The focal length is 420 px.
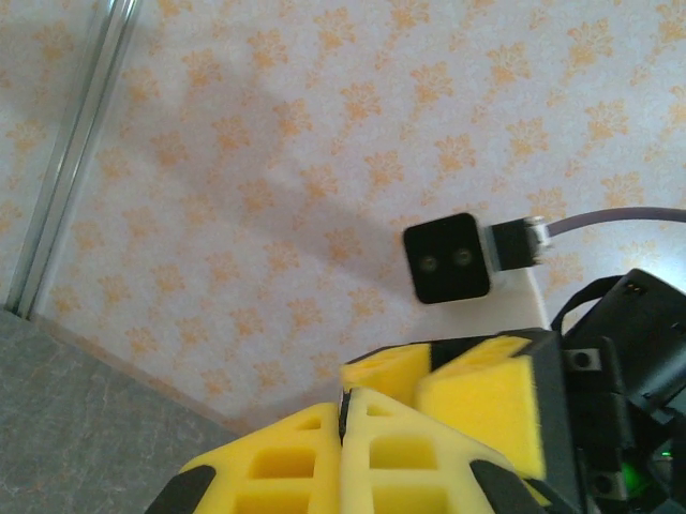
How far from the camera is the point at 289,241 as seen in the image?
0.620 m

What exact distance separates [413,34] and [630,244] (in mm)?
400

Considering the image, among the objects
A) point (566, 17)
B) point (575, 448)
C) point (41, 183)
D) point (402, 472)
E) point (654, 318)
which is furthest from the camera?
point (41, 183)

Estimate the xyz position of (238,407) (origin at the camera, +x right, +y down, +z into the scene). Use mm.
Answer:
(-166, 250, 702)

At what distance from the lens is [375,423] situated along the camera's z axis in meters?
0.076

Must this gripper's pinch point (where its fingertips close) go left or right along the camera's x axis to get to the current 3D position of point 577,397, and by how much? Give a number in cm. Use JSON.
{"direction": "right", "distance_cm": 9.4}

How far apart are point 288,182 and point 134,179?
9.23 inches

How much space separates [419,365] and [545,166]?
1.551 feet

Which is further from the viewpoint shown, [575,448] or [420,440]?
[575,448]

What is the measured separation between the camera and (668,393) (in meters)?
0.214

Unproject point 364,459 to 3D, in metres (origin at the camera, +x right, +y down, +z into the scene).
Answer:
(0.004, 0.031, 0.065)

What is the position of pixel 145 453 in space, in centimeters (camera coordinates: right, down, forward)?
(-25.5, 25.9, 55.4)

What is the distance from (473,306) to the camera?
212 mm

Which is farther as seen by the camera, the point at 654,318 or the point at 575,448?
the point at 654,318

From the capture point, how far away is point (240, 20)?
551mm

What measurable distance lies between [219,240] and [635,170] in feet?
1.884

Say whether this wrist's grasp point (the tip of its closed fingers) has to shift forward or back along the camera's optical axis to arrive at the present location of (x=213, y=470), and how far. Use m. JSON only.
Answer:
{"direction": "back", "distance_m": 0.031}

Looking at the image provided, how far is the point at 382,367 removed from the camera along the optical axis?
155mm

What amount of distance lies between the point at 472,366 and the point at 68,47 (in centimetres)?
62.8

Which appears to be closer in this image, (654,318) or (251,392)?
(654,318)

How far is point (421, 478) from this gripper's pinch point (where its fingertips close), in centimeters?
3.5

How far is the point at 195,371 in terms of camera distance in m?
0.695

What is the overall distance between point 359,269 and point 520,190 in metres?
0.244

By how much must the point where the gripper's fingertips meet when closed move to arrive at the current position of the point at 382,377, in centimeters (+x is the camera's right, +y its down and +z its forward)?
(1.5, 0.8, 5.9)

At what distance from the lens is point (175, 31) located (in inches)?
22.16

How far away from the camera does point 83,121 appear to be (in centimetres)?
58.9

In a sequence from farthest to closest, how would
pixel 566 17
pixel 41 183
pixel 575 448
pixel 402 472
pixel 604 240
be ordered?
pixel 41 183
pixel 604 240
pixel 566 17
pixel 575 448
pixel 402 472
